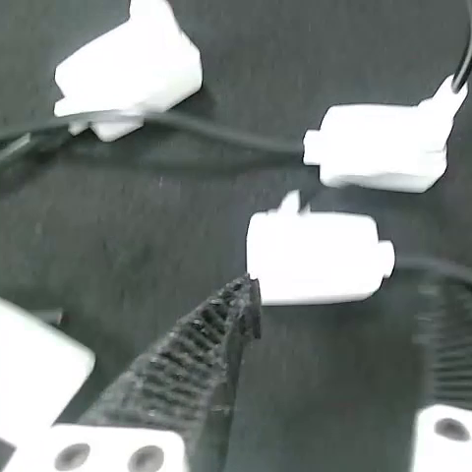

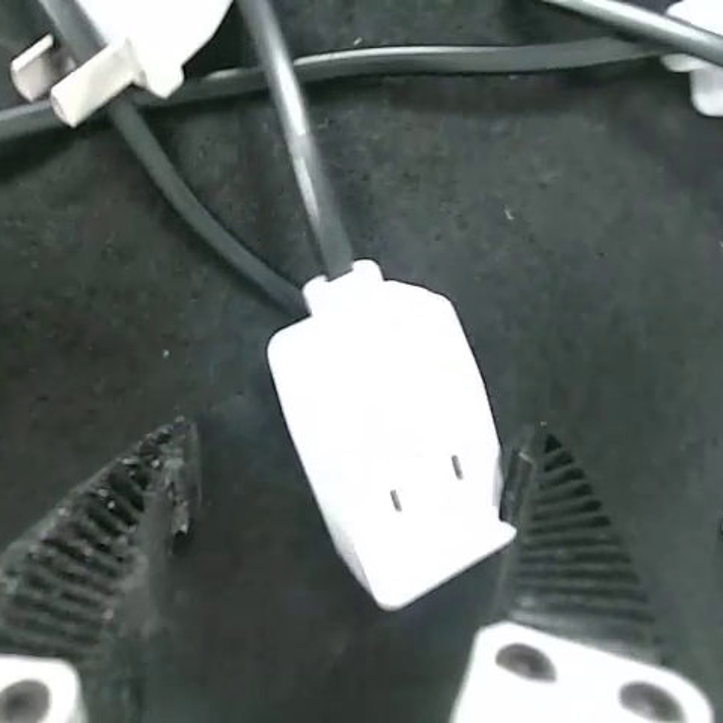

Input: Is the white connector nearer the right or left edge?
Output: left
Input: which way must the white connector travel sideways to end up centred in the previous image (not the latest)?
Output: left
